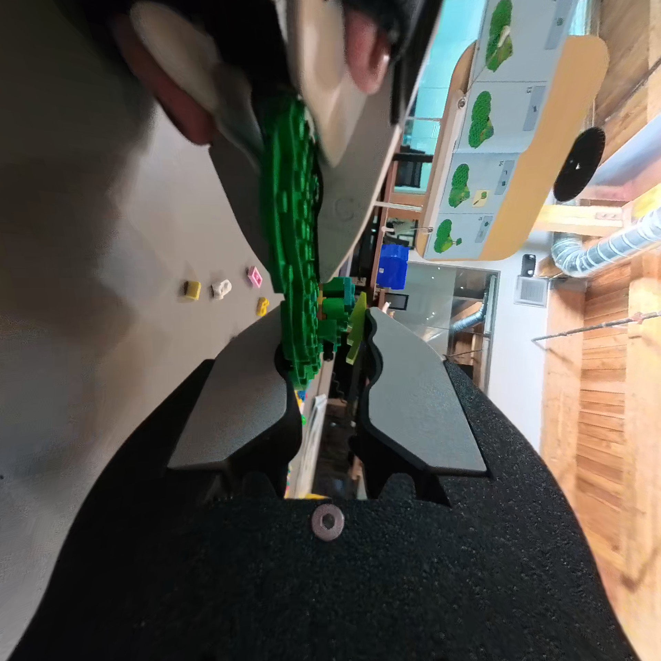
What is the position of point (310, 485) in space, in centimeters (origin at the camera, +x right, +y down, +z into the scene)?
(-4.0, 30.9, 55.1)

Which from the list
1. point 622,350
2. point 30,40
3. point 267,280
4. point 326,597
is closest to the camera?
point 326,597

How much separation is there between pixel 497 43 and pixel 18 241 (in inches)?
23.01

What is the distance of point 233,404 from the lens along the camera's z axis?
76 mm

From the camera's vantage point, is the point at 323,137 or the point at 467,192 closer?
the point at 323,137

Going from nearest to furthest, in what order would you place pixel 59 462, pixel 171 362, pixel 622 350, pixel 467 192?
pixel 59 462 → pixel 171 362 → pixel 467 192 → pixel 622 350

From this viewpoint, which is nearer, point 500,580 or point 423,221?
point 500,580

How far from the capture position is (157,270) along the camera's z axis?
115 mm

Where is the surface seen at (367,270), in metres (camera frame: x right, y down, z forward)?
(0.256, -0.420, 1.938)

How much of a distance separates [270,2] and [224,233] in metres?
0.101

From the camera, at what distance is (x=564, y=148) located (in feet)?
1.568

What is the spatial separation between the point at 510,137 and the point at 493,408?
56.0cm

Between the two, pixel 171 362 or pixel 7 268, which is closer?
pixel 7 268

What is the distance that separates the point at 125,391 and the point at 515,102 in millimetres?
611

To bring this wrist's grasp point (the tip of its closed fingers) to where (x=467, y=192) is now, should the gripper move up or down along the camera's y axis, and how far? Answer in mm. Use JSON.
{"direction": "up", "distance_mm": 243}

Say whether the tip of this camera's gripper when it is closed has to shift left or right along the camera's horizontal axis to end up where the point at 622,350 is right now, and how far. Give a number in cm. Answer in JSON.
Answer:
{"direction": "right", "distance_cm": 316.9}

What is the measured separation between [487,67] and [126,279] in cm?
56.0

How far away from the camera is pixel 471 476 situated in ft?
0.200

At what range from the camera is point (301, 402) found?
1.180ft

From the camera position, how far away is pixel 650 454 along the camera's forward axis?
7.517 ft

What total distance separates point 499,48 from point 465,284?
4.141 meters

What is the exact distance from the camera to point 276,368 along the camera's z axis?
0.088 metres

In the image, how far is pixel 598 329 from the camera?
11.058ft

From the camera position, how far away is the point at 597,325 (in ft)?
8.632

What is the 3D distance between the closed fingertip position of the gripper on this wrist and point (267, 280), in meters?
0.108

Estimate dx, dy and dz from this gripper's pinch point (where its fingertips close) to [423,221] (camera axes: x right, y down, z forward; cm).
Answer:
(18.4, -20.6, 40.5)

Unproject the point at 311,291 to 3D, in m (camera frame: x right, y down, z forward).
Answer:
(-0.006, -0.013, 0.091)
